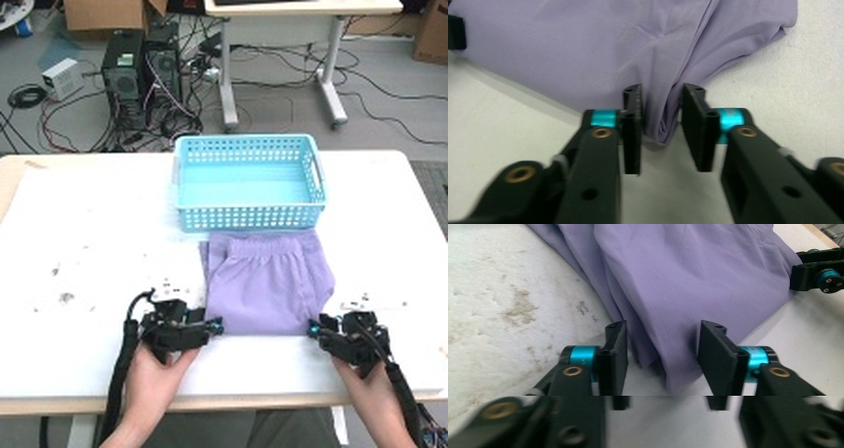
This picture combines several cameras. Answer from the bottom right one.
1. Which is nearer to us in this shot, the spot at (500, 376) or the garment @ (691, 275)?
the spot at (500, 376)
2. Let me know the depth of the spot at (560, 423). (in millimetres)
roughly 47 mm
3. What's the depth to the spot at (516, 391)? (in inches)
roughly 3.5 in
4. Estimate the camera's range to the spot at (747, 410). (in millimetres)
roughly 67 mm
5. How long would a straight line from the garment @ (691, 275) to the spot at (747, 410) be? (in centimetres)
roughly 9.1 cm
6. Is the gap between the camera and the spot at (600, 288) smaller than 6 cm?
no
